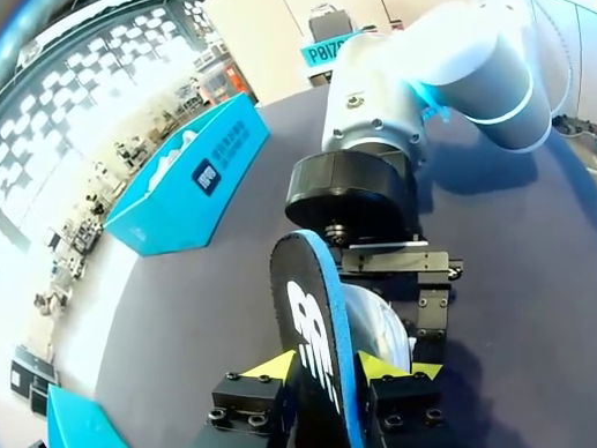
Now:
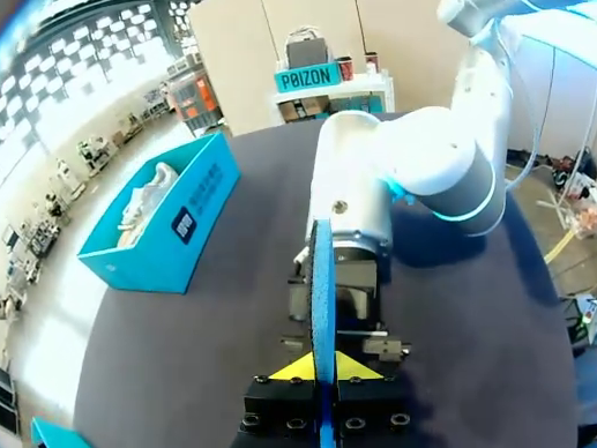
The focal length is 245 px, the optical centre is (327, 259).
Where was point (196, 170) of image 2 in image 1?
[219, 125]
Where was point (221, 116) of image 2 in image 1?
[256, 101]
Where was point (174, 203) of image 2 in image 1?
[195, 155]
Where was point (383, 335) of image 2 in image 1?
[423, 245]
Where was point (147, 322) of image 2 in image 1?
[169, 281]
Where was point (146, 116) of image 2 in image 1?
[180, 111]
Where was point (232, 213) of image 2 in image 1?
[260, 166]
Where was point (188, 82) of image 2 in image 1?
[217, 72]
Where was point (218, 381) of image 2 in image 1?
[230, 334]
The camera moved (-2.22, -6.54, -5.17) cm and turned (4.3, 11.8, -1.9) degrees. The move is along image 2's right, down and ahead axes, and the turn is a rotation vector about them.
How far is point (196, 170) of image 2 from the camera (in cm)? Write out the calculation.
Match in image 1: (219, 125)
Lens distortion: too large to triangulate
Estimated depth ≈ 42.1 cm
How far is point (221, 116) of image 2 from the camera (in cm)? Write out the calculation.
Match in image 1: (256, 101)
Lens distortion: too large to triangulate
Estimated depth ≈ 333.5 cm
